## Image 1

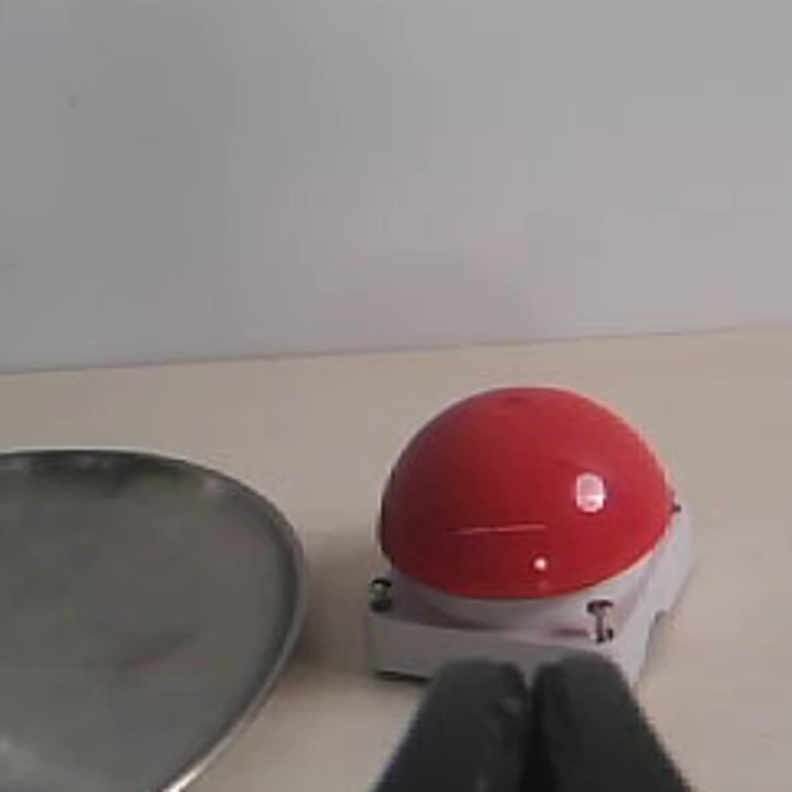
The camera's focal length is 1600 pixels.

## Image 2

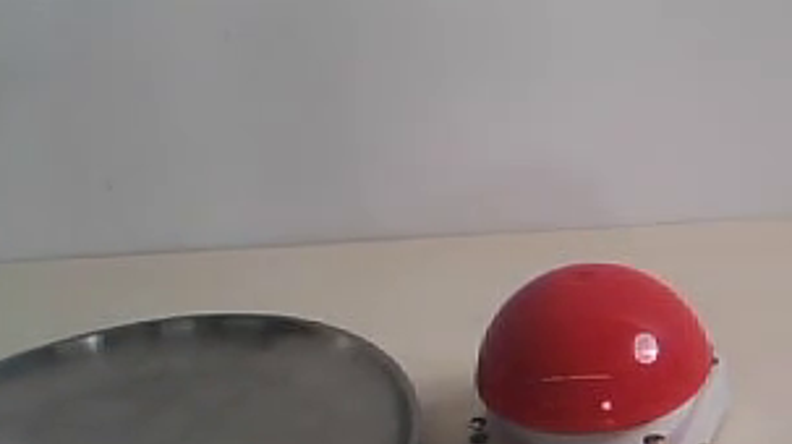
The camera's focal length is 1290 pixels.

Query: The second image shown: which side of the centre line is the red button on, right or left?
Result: right
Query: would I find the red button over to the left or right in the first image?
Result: right
